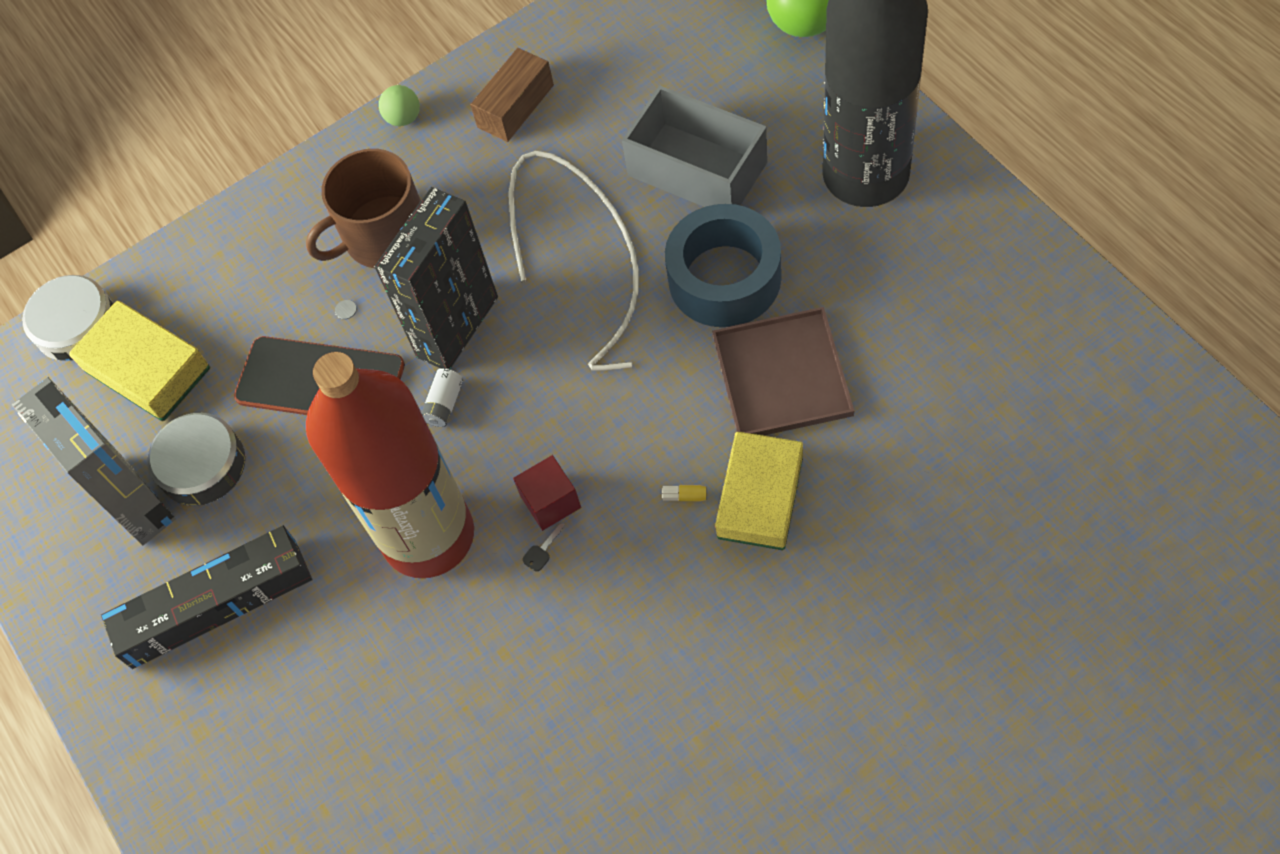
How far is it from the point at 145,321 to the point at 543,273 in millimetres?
393

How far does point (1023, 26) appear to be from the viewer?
2.59 m

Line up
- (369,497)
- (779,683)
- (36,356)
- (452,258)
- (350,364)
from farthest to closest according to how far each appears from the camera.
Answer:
(36,356) > (452,258) > (779,683) > (369,497) > (350,364)

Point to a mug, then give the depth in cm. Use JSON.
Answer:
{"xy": [365, 197], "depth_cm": 152.5}

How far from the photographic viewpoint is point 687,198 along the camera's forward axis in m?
1.50

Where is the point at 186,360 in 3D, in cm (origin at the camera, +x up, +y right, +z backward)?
(6.4, -43.8, -142.7)

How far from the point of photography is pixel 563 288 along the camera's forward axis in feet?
4.82

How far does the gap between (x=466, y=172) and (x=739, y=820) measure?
724 mm

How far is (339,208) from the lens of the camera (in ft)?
4.91

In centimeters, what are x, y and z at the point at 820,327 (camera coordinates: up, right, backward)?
(9.5, 17.3, -141.6)

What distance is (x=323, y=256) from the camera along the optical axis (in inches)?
58.04

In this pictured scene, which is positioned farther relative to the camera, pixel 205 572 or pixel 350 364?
pixel 205 572

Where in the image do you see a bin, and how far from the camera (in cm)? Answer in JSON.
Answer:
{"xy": [695, 149], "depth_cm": 152.6}

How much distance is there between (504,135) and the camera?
1.55 meters

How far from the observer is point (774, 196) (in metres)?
1.49

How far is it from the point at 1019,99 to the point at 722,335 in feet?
4.34

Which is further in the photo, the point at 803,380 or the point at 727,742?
the point at 803,380

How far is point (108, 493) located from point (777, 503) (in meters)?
0.59

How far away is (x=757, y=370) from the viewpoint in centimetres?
140.2
